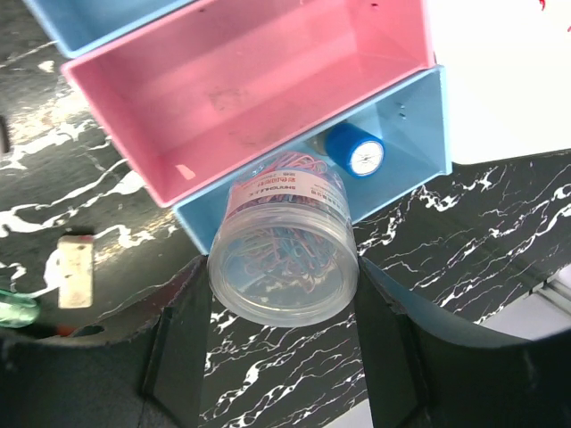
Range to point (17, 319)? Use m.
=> 0.239
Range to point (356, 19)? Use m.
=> 0.229
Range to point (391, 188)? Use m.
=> 0.240
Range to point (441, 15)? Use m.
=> 0.225
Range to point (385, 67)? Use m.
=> 0.209
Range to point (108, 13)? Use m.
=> 0.186
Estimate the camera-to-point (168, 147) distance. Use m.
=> 0.230
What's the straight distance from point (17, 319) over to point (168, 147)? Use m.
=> 0.159
